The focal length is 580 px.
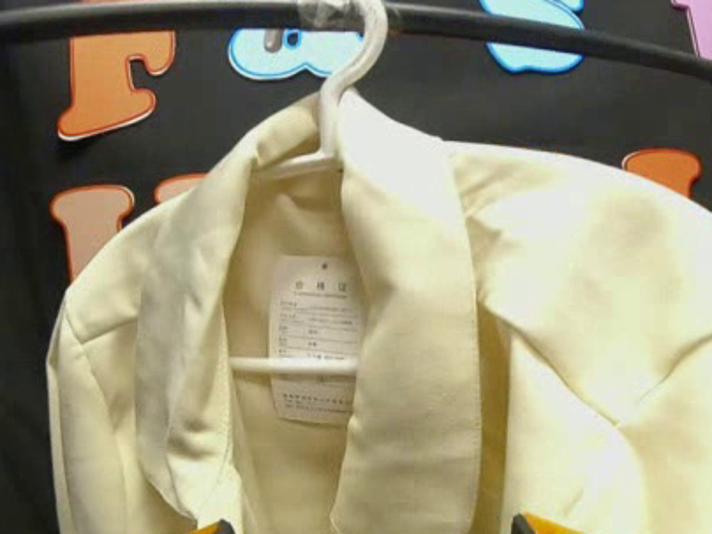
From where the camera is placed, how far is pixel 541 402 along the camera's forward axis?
0.185 metres

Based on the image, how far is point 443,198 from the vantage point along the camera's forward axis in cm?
20.9

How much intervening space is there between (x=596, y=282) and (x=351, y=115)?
0.418 feet

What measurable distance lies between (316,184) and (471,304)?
0.331 ft

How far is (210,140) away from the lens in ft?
2.999

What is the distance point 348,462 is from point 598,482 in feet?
0.343

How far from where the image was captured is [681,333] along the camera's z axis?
0.173 m

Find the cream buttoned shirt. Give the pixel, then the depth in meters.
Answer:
(446, 420), 0.202 meters

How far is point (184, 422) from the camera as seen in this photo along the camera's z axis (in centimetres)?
22.8

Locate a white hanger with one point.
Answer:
(376, 37)

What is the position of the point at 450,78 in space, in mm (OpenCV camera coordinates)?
(158, -361, 895)

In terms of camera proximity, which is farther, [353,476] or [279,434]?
[279,434]

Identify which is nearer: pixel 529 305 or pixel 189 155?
pixel 529 305

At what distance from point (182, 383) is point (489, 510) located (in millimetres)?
142

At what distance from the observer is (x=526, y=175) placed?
209 millimetres

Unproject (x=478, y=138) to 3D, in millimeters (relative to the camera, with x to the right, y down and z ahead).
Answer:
(201, -240, 891)

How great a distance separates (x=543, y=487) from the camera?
172mm

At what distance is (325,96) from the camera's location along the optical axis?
241 millimetres
